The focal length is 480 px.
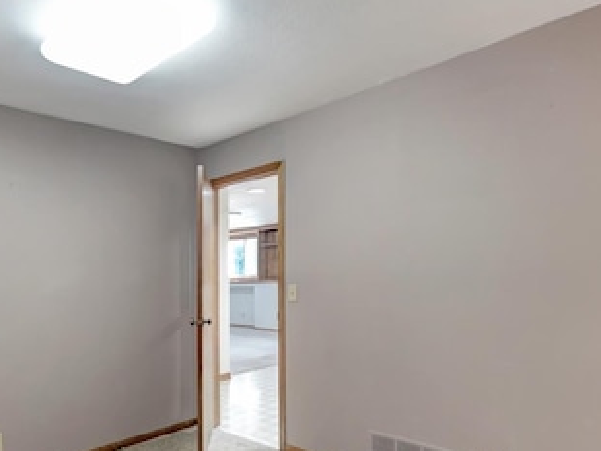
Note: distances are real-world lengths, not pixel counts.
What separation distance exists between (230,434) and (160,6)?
122 inches

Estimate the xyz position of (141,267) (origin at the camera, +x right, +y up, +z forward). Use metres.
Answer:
(-1.27, -0.34, 3.64)

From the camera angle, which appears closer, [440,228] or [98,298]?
[440,228]

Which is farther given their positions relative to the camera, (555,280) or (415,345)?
(415,345)

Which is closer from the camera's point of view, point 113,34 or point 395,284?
point 113,34

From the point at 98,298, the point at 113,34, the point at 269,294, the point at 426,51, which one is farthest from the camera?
the point at 269,294

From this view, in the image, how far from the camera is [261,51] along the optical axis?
8.03 feet

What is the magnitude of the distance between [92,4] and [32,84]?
3.37ft

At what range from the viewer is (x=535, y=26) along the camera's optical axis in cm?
244

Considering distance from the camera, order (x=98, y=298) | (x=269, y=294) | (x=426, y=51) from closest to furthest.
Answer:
1. (x=426, y=51)
2. (x=98, y=298)
3. (x=269, y=294)

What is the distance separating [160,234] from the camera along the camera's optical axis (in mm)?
3799

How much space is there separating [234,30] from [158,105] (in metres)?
1.09

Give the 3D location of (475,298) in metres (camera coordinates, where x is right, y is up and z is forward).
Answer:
(0.88, -0.39, 2.55)

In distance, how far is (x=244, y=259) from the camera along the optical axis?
1092 cm

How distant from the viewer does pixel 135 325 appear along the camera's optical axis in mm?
3556

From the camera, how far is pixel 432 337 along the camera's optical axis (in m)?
2.68

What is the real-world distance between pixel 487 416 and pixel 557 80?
1641 millimetres

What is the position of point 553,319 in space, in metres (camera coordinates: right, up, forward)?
(1.15, -0.45, 2.31)

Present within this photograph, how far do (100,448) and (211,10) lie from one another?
2.96 metres

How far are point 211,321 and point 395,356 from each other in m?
1.35

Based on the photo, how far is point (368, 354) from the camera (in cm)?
295

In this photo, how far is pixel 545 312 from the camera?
234cm

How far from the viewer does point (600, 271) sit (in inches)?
87.0
